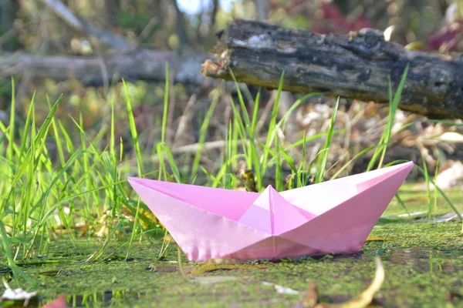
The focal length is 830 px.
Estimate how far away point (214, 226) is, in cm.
57.5
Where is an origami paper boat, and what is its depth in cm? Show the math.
Location: (272, 215)
Endpoints: (161, 222), (383, 210)
Apparent span = sqrt((383 - 161)^2 + (222 - 210)^2) = 222 px
Real span ≈ 15.7 cm
Depth = focal length * real span / apparent span = 830 * 15.7 / 222 = 58.7 cm
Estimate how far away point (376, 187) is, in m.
0.58
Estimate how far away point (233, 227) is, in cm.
56.7
